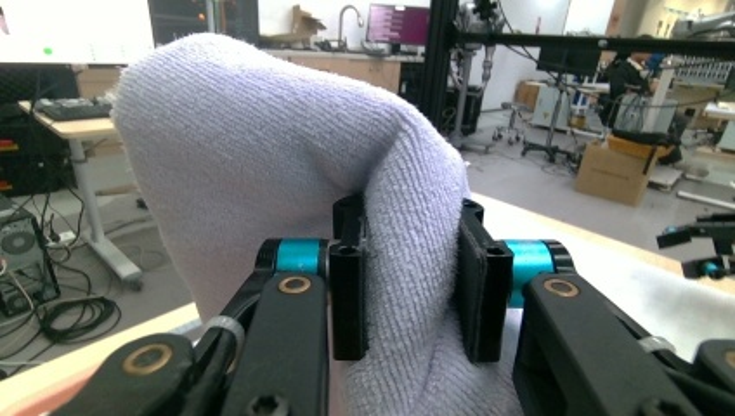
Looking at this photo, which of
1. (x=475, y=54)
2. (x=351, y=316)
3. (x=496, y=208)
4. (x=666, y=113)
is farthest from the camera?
(x=475, y=54)

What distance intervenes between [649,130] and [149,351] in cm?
383.7

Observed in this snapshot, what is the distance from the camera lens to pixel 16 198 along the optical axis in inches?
80.52

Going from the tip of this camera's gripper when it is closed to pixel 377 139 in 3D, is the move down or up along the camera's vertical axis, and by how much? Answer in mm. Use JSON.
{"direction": "up", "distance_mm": 24}

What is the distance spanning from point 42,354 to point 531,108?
478.2 cm

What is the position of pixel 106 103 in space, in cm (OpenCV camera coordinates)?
(-102.0, -41.0, 145.7)

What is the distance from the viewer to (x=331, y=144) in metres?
0.09

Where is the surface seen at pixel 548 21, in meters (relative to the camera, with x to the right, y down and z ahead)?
(1.980, -2.042, 4.091)

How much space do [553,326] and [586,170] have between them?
312.1 centimetres

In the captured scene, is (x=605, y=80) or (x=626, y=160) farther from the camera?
(x=605, y=80)

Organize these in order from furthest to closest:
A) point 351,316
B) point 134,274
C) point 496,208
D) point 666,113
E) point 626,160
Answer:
point 666,113, point 626,160, point 134,274, point 496,208, point 351,316

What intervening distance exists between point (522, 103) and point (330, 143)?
499.9 centimetres

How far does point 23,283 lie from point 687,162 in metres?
4.77

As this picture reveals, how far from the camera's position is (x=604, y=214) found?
247.0cm

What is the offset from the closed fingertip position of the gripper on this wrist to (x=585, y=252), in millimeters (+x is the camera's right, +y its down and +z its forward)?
(359, 68, 522)

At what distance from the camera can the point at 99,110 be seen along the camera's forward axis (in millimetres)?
1343

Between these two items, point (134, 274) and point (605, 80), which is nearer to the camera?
point (134, 274)

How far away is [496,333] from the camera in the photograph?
0.259 ft

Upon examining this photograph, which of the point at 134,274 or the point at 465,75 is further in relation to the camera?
the point at 465,75

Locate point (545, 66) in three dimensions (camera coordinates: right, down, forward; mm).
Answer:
(1620, -1292, 3419)

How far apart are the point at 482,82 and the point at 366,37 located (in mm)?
1265

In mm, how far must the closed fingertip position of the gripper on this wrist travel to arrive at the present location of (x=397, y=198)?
30

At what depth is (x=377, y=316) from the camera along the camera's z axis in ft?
0.27

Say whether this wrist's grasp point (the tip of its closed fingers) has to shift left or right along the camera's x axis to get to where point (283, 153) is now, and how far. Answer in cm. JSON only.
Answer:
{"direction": "left", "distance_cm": 3.3}

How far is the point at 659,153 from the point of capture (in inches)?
98.91

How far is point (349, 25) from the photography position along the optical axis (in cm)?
366.9

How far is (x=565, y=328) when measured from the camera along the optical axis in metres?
0.06
